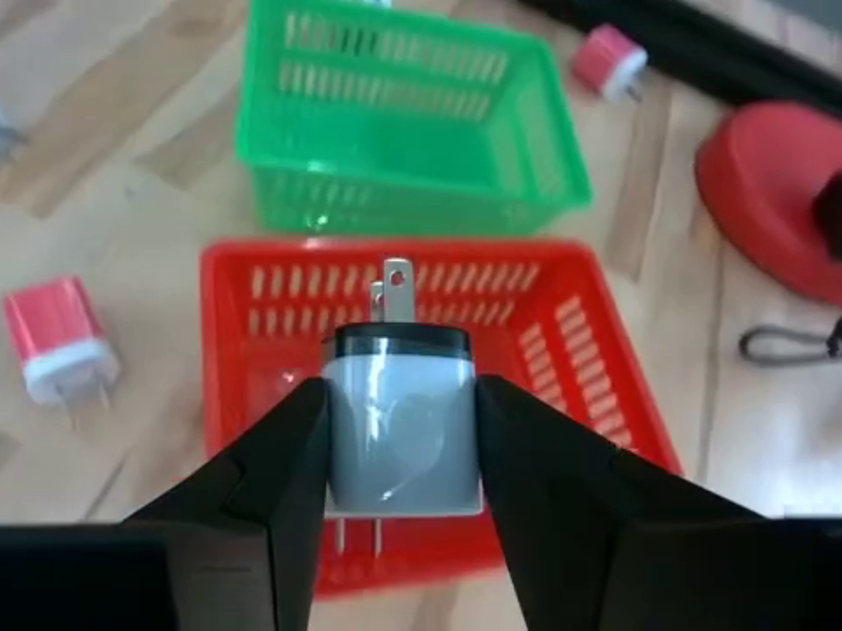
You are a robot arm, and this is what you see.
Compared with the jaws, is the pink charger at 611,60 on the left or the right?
right
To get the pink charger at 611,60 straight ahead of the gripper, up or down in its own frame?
up
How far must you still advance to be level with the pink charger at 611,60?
298 mm
